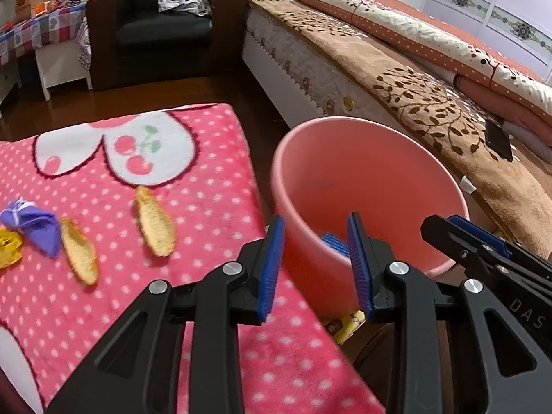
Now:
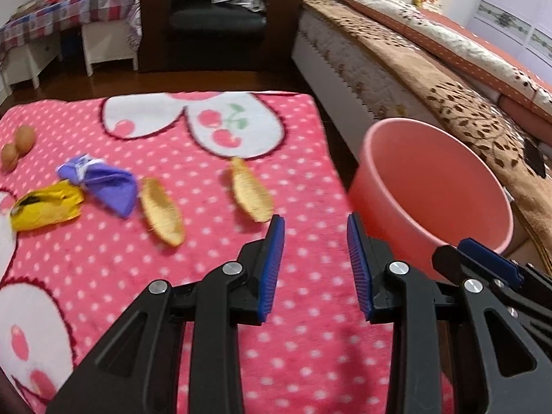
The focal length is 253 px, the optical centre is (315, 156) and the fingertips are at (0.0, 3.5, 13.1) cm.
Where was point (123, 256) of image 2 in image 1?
[56, 295]
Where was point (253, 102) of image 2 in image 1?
[167, 121]
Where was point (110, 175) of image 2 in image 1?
[36, 218]
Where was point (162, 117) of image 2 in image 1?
[83, 149]
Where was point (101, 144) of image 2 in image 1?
[34, 185]
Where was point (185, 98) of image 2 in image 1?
[103, 126]
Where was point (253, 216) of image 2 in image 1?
[155, 250]
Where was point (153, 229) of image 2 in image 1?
[74, 268]
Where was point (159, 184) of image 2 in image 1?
[74, 223]
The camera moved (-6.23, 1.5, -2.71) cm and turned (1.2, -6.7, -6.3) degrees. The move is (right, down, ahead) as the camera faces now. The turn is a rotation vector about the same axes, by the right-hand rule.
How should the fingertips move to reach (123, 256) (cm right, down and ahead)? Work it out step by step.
Same point in image 1: (56, 295)
Lens distortion: too large to triangulate
Depth ≈ 14.6 cm
Right of the camera ≈ -15.3 cm
Down from the camera ≈ 8.0 cm
From the fingertips = (right, down, depth) - fingertips = (-15.3, 8.0, 14.6) - (0.0, 3.5, 13.1) = (-15.3, 4.5, 1.5) cm
Between the fingers? no
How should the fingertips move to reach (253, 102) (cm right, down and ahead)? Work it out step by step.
Same point in image 1: (167, 121)
Lens distortion: too large to triangulate
Depth ≈ 31.6 cm
Right of the camera ≈ -8.0 cm
Down from the camera ≈ -7.0 cm
From the fingertips = (right, down, depth) - fingertips = (-8.0, -7.0, 31.6) - (0.0, 3.5, 13.1) = (-8.0, -10.5, 18.5) cm
Between the fingers? no
